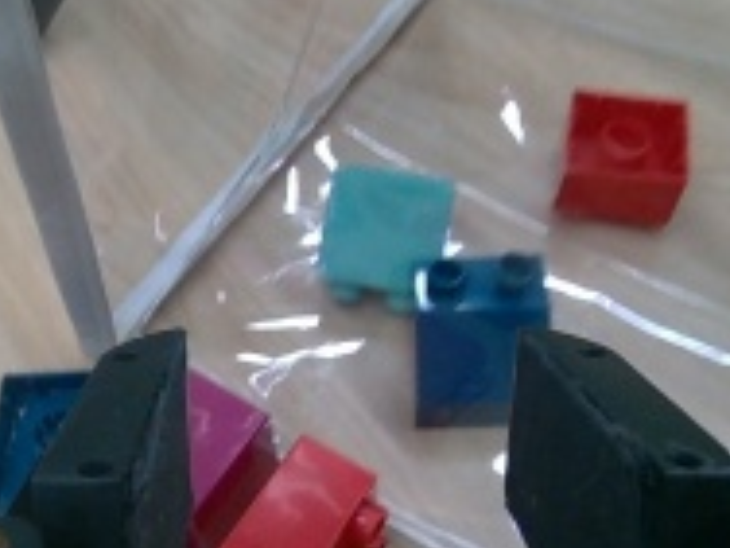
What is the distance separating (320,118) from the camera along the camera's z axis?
27.9 centimetres

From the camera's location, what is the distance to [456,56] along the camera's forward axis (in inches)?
11.74

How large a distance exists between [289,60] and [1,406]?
15.9cm

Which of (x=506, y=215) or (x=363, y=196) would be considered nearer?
(x=363, y=196)

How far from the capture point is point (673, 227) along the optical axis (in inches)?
9.88

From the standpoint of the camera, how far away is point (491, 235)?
250 mm

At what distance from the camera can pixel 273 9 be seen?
0.32 metres

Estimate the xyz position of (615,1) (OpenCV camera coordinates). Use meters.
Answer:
(0.087, -0.095, 0.314)

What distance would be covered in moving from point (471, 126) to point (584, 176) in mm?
53

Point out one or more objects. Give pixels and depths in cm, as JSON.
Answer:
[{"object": "red brick", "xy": [297, 534], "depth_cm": 16.4}, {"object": "magenta brick", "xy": [227, 448], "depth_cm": 17.6}]

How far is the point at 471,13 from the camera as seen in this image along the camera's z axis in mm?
312

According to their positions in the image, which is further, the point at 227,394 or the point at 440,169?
the point at 440,169

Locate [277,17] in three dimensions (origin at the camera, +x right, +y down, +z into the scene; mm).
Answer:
(-33, -93, 314)

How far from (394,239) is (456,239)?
0.114 ft

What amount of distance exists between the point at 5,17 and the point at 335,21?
186mm

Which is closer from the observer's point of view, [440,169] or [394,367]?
[394,367]

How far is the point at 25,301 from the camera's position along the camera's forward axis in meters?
0.24

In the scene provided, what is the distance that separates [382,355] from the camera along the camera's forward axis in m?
0.23
